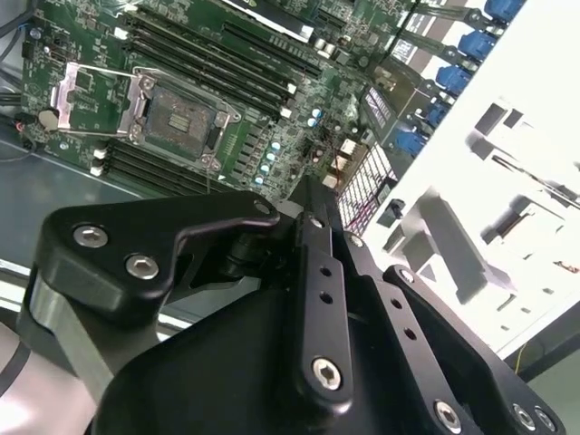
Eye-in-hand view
In this picture, how far from the camera is the point at [531, 39]?

0.161m.

What's nearer the camera in this picture, the point at [198, 329] or the point at [443, 102]?

The point at [198, 329].

How far are the point at [284, 255] and the point at [443, 102] from each other?

0.154m.

What is the depth value of the point at [480, 138]?

0.354m.

What's the depth of the point at [516, 378] in this frame?

0.089m.

Now find how far the point at [531, 39] is from the point at [480, 138].

0.209m.

